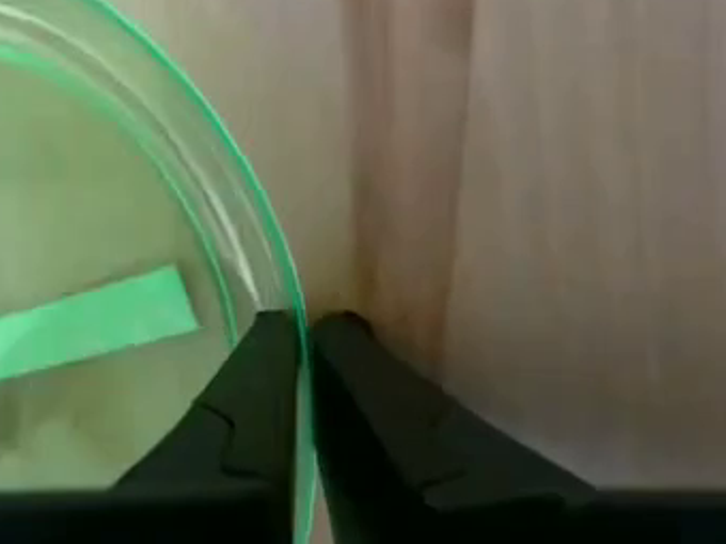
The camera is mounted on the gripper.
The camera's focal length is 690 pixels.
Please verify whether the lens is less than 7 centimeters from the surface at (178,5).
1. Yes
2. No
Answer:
2. No
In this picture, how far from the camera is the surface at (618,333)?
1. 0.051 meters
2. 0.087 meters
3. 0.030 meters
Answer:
2. 0.087 meters
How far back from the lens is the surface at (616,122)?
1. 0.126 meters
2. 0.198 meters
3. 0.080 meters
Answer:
3. 0.080 meters
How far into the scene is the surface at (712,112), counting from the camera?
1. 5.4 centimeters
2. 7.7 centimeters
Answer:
2. 7.7 centimeters
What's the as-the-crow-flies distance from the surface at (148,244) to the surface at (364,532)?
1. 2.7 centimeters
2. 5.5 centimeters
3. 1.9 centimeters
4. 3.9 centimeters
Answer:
2. 5.5 centimeters
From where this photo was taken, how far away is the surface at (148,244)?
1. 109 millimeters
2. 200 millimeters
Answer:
1. 109 millimeters
